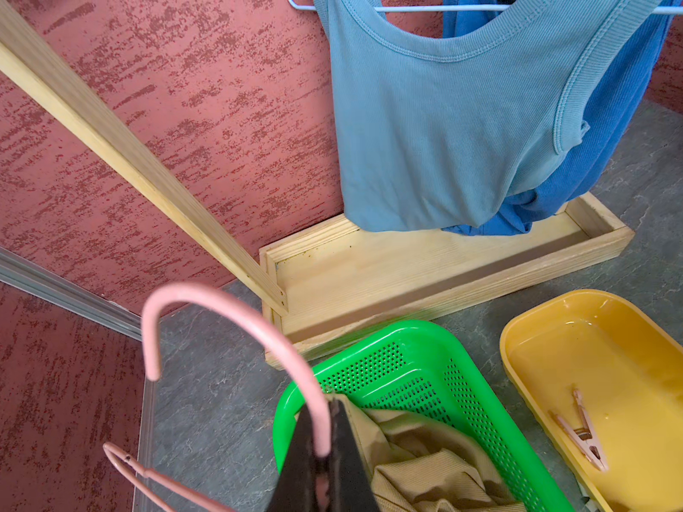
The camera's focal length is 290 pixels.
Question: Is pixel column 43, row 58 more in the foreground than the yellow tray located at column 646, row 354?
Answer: Yes

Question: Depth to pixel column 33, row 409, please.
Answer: About 424 mm

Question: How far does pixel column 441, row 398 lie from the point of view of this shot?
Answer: About 424 mm

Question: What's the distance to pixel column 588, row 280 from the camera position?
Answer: About 460 mm

